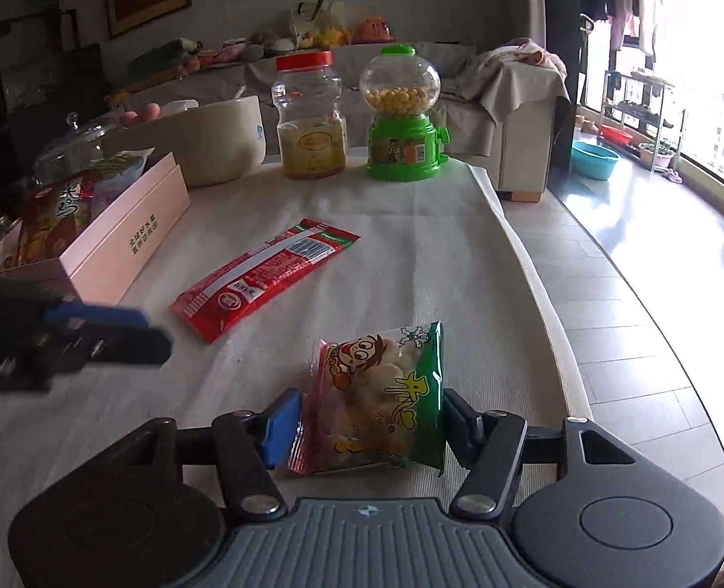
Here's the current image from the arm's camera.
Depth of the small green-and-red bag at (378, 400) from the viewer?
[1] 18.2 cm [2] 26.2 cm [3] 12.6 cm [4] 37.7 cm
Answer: [3]
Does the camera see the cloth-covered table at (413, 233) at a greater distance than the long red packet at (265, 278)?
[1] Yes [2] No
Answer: [1]
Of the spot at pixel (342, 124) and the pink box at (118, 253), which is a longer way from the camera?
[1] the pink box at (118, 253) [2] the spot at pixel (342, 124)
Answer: [2]
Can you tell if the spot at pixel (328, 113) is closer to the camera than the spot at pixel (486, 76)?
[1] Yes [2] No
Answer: [1]
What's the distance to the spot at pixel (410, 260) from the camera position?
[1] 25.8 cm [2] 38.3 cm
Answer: [1]
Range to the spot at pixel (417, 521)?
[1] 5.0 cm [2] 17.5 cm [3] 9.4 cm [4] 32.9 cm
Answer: [1]
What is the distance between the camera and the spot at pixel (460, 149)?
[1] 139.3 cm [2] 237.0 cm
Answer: [1]
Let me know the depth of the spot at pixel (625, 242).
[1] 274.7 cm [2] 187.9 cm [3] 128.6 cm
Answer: [3]
